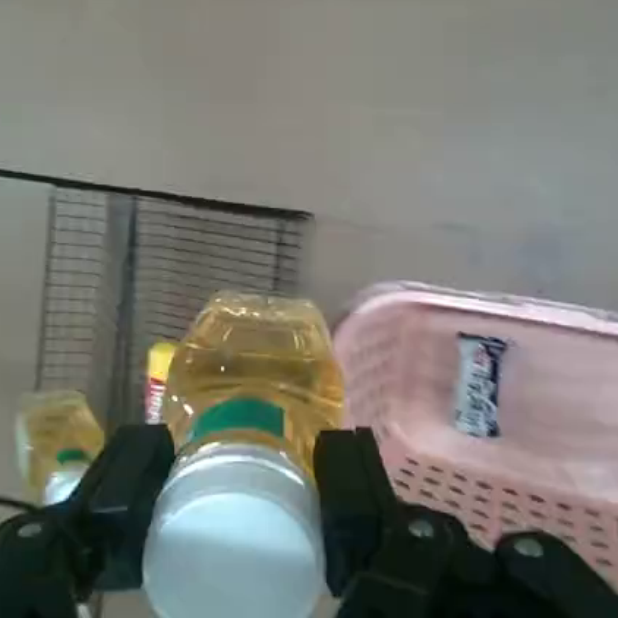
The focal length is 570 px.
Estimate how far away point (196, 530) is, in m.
0.108
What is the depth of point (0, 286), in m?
0.756
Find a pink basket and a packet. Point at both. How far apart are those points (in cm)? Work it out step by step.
Pink basket: at (573, 486), depth ≈ 49.5 cm
Packet: at (479, 385), depth ≈ 50.3 cm
Difference across the image ≈ 11.9 cm
Depth difference = 50.3 - 49.5 = 0.8 cm
Distance = sqrt(difference across the image^2 + depth difference^2) = sqrt(11.9^2 + 0.8^2) = 11.9 cm
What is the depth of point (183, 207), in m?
0.643
